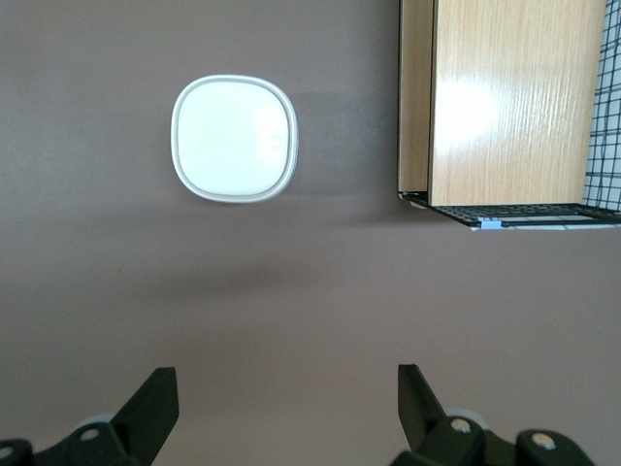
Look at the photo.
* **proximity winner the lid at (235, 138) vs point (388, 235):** the lid at (235, 138)
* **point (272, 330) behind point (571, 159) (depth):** 20.5 centimetres
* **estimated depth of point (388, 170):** 52.9 centimetres
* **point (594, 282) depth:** 56.2 centimetres
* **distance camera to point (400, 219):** 54.2 centimetres
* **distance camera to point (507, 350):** 58.3 centimetres
